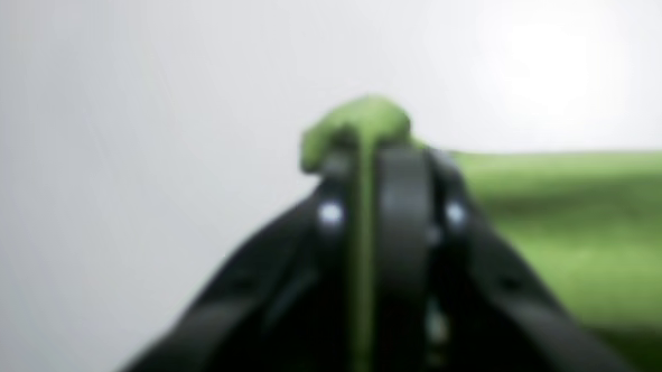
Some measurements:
### Do you think pixel (232,323) or pixel (310,98) is closer to the camera?
[1] pixel (232,323)
[2] pixel (310,98)
[1] pixel (232,323)

### Say the depth of pixel (130,205).
[1] 25 centimeters
[2] 14 centimeters
[1] 25 centimeters

### Give the depth of pixel (68,179) relative to the camera.
[1] 15 centimeters
[2] 26 centimeters
[3] 5 centimeters
[4] 9 centimeters
[2] 26 centimeters

### What distance is pixel (202,151) from the camera at?
[1] 15 centimeters
[2] 25 centimeters
[3] 42 centimeters
[4] 9 centimeters
[2] 25 centimeters

